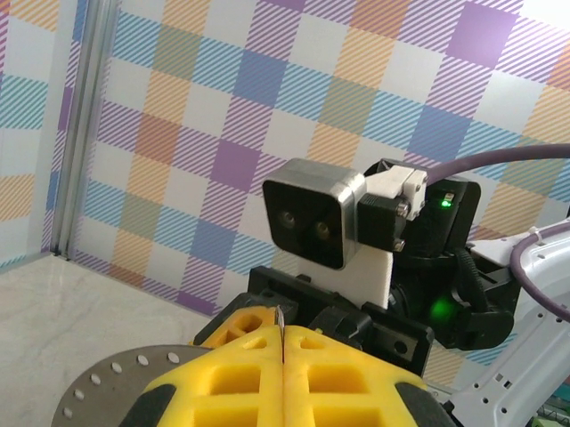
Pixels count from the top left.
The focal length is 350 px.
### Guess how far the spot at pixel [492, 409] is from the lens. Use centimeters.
About 37.2 centimeters

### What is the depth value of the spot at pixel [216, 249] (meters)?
About 0.758 meters

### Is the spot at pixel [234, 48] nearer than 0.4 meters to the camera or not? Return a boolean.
False

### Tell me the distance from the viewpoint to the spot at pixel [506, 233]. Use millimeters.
About 654 millimeters

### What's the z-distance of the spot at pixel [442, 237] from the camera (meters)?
About 0.219 meters

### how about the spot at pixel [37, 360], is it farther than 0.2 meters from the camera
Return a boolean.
True

